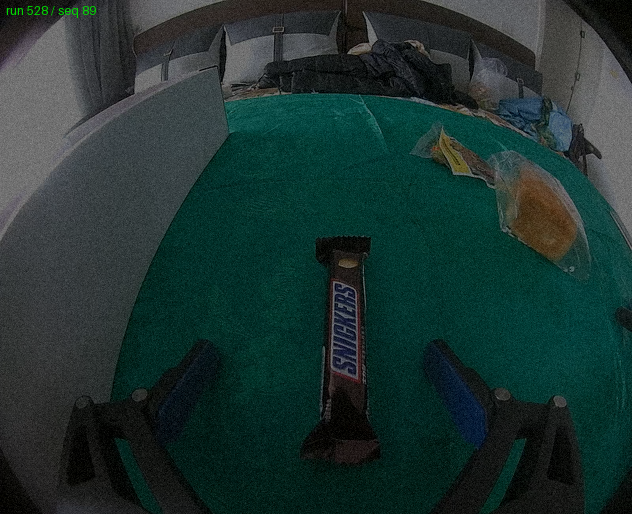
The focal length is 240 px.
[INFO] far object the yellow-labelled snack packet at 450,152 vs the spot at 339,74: the spot at 339,74
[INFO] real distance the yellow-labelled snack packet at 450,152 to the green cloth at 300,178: 158 millimeters
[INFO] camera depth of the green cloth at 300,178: 194 millimeters
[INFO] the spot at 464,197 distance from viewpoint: 184 millimeters
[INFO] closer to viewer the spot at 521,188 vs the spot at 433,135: the spot at 521,188
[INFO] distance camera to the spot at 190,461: 75 millimeters
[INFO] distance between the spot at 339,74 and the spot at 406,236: 843 millimeters
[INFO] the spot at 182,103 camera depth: 145 millimeters
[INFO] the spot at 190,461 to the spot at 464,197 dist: 269 millimeters
